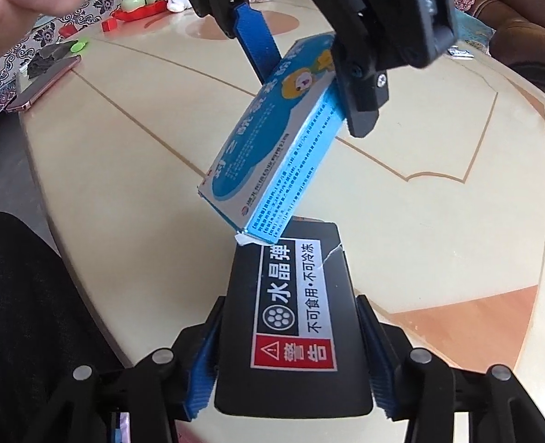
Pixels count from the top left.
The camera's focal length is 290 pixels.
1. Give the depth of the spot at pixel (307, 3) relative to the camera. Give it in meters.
0.503
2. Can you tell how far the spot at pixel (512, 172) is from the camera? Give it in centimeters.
20.7
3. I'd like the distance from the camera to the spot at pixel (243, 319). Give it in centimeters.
9.4
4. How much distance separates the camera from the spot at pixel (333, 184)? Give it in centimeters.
19.5
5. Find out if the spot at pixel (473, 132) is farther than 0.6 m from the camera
No.
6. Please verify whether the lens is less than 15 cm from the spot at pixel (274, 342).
Yes.
